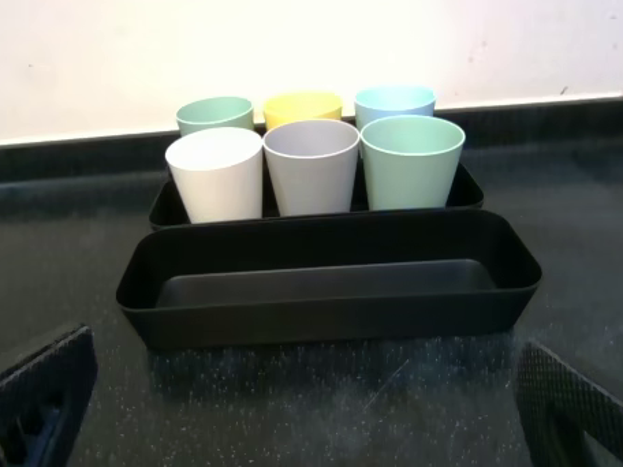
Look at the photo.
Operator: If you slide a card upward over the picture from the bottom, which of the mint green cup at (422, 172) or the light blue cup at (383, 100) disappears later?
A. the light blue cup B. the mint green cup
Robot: A. the light blue cup
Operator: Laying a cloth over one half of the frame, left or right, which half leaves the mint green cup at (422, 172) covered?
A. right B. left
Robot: A. right
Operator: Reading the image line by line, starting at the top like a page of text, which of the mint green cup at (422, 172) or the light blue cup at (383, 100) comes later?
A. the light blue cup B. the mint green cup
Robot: B. the mint green cup
